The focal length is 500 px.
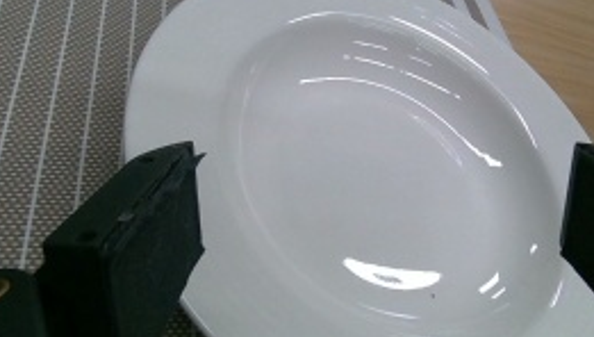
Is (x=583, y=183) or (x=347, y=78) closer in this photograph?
(x=583, y=183)

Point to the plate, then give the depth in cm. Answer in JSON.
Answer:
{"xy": [369, 167], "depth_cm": 22.0}

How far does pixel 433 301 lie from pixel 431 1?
15.3 cm

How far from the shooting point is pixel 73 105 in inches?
7.61

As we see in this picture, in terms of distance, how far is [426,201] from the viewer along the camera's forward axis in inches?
8.56

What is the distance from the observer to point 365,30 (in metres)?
0.237

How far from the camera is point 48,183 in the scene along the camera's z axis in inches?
6.89

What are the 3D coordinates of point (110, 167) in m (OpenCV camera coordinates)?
(-0.067, -0.001, 0.185)

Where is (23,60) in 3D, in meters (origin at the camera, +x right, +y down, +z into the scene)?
(-0.104, -0.042, 0.197)

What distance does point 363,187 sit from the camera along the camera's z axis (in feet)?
0.698

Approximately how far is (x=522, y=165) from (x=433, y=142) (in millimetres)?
42

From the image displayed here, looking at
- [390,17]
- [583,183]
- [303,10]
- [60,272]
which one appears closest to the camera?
[60,272]

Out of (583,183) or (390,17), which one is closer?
(583,183)

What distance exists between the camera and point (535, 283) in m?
0.189

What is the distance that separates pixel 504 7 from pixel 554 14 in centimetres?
5.6

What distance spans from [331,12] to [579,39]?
24.7 cm

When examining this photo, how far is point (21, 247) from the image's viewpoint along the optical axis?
162 mm

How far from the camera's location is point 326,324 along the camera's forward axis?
5.94 inches
